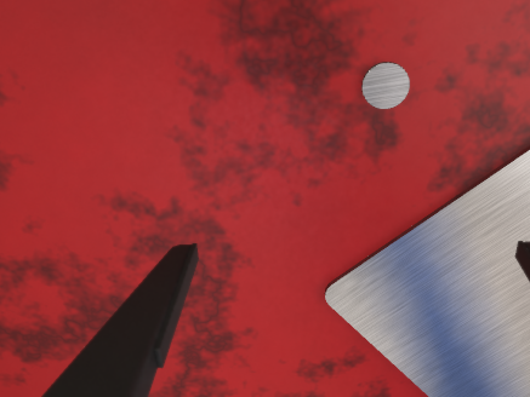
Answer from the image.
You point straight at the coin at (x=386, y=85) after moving 2.2 cm right and 0.4 cm up.
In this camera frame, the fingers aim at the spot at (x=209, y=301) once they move down.
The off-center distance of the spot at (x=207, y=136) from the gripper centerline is 5.8 cm left.
